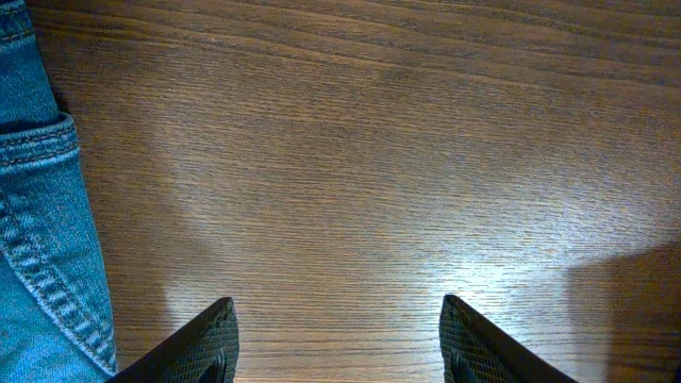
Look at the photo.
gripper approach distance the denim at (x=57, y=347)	31 mm
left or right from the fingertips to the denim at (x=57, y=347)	left
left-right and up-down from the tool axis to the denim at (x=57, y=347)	120 mm to the left and 51 mm down
